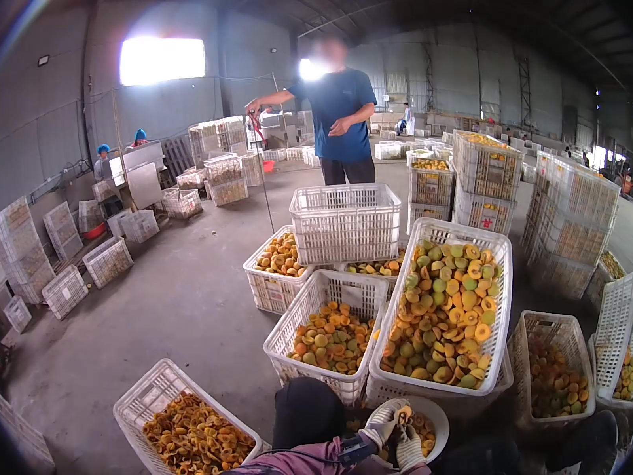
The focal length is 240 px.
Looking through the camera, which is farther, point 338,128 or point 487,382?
point 338,128

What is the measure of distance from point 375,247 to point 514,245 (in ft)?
4.904

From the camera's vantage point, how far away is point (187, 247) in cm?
216.5

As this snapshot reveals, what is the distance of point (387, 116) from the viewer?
971.0cm

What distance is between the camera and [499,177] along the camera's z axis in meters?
0.982

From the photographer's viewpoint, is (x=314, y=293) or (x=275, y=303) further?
(x=275, y=303)

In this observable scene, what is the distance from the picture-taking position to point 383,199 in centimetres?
130.6

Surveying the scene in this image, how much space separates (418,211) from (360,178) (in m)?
0.609

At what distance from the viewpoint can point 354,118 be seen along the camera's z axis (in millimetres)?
1227

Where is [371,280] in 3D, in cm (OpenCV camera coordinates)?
(24.4, 19.2, 105.8)

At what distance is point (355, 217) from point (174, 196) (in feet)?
10.077

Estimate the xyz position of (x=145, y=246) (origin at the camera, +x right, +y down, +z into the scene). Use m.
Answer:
(-2.006, 0.094, 2.321)

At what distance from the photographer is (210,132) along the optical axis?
3908mm

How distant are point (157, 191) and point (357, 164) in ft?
9.709

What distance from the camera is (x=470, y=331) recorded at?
0.633m

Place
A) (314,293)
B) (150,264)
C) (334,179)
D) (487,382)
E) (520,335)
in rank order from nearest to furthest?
(487,382) < (520,335) < (314,293) < (334,179) < (150,264)

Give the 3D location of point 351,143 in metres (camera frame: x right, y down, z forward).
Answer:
(0.213, -0.584, 1.423)

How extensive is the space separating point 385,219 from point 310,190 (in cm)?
47.8

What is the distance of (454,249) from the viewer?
2.340 feet

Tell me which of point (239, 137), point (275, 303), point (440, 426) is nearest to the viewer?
point (440, 426)

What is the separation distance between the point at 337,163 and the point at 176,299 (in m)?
1.458

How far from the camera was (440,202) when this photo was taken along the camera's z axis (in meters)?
1.668

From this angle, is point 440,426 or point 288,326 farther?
point 288,326
